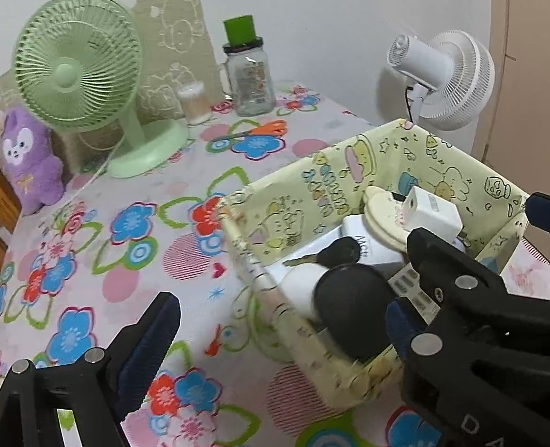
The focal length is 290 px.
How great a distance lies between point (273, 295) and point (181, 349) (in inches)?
5.56

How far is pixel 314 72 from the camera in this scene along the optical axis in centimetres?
65.1

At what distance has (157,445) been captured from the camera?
0.559ft

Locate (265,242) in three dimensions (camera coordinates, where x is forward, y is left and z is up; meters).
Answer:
(0.245, 0.008, -0.016)

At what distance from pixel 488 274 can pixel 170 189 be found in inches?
15.75

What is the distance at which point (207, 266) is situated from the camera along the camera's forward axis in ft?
0.965

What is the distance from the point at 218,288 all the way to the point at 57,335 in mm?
214

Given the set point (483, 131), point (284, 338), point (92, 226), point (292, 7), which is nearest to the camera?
point (284, 338)

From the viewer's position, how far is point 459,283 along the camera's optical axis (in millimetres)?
72

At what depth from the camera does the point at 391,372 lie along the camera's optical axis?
0.108 metres

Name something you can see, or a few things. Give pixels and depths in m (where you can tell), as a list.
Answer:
- white charger (434, 213): 0.205 m
- car key (337, 253): 0.232 m
- green desk fan (79, 76): 0.280 m
- yellow cartoon-print basket (339, 175): 0.243 m
- cream round case (387, 213): 0.234 m
- purple plush (30, 166)

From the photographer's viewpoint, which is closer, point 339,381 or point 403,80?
point 339,381

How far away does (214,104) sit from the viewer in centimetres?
59.7

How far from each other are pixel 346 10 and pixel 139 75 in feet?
1.756

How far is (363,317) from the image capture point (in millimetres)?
185

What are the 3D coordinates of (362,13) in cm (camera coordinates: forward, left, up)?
(57.8, -22.4, 53.9)

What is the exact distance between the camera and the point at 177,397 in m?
0.202

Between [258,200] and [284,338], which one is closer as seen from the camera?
[284,338]
